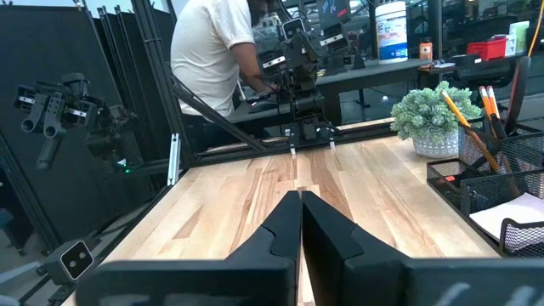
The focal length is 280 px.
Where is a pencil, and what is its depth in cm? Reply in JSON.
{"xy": [454, 109], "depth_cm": 46.0}
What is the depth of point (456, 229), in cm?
34.8
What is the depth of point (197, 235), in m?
0.452
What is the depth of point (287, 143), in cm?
76.8
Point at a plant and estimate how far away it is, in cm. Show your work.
Location: (426, 119)
Edge pixels: (416, 90), (448, 133)
Apparent size = sqrt((448 - 416)^2 + (133 - 90)^2) = 54 px
True size: about 10.1 cm
Depth = focal length * true size / apparent size = 280 * 10.1 / 54 = 52.4 cm
